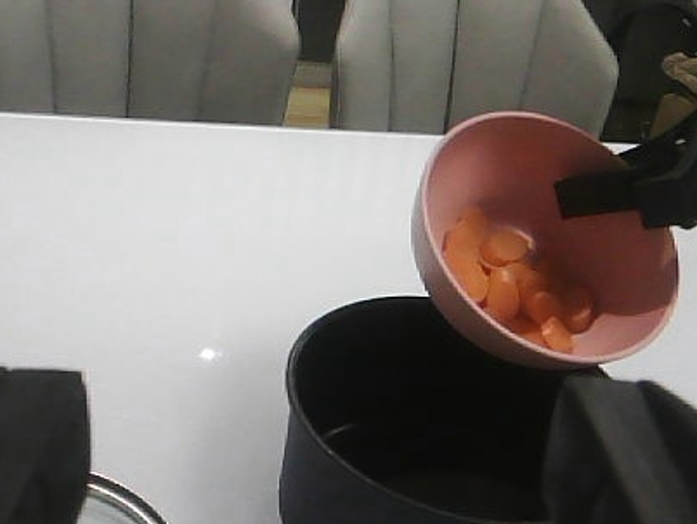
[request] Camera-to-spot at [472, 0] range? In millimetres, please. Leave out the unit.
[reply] 1418
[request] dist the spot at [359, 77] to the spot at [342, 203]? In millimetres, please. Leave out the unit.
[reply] 564
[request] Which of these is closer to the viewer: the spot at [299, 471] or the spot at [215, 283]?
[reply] spot at [299, 471]
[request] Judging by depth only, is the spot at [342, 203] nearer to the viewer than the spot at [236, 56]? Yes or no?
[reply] yes
